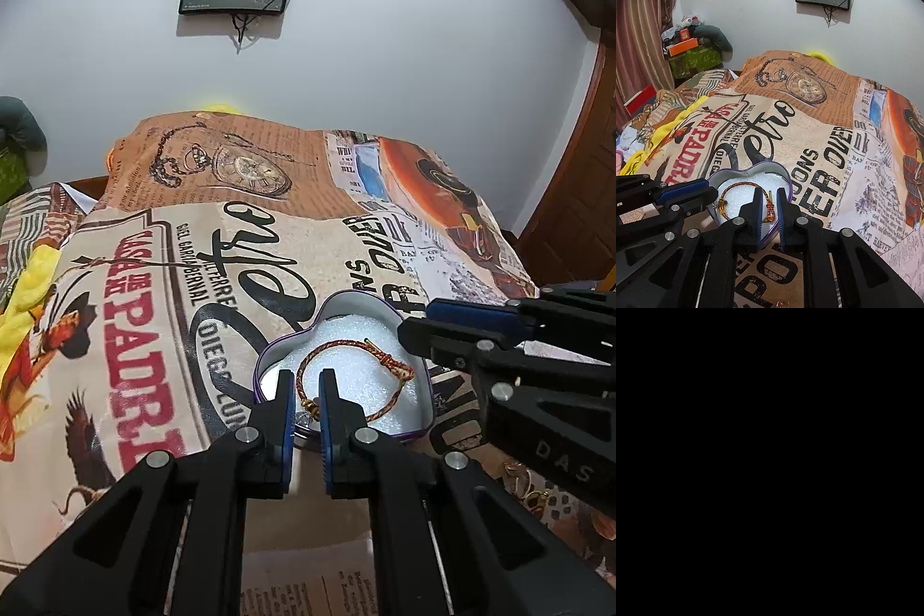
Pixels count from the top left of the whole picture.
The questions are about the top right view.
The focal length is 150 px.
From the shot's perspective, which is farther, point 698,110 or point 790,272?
point 698,110

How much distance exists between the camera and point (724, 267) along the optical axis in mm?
45

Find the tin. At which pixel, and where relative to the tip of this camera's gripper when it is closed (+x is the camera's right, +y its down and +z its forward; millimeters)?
[786,175], offset (20, -15, 34)

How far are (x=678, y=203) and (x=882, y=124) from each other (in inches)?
20.85

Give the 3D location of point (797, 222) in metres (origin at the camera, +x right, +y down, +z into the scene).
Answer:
(0.016, 0.039, 0.077)

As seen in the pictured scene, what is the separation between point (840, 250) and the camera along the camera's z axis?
5.6 cm

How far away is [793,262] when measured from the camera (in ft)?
0.38

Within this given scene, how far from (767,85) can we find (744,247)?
401 mm

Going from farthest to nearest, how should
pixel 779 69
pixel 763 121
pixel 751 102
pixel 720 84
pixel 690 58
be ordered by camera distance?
pixel 690 58, pixel 720 84, pixel 779 69, pixel 751 102, pixel 763 121

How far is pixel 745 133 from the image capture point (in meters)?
0.24

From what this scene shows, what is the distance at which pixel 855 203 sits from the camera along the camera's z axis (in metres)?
0.16

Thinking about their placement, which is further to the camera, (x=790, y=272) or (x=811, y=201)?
(x=811, y=201)

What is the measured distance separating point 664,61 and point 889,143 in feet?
6.31

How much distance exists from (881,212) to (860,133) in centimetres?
16.8

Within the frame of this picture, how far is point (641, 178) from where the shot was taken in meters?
0.10

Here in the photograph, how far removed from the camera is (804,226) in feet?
0.24

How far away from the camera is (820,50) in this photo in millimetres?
921

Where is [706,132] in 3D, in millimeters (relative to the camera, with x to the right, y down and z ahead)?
(-109, -38, 236)
